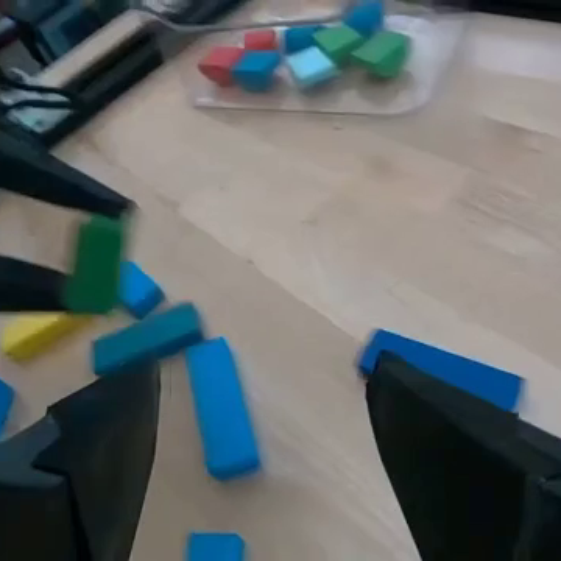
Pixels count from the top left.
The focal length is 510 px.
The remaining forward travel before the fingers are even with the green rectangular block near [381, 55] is 333 mm.
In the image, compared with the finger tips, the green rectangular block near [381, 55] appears higher.
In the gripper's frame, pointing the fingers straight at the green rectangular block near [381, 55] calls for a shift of 112 mm to the right and 86 mm up.
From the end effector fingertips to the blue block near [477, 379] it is 163 mm.
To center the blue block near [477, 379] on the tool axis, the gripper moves 106 mm to the right and 66 mm down.
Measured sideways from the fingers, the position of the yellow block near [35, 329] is 142 mm to the left.
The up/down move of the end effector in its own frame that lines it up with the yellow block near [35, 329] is 97 mm down.
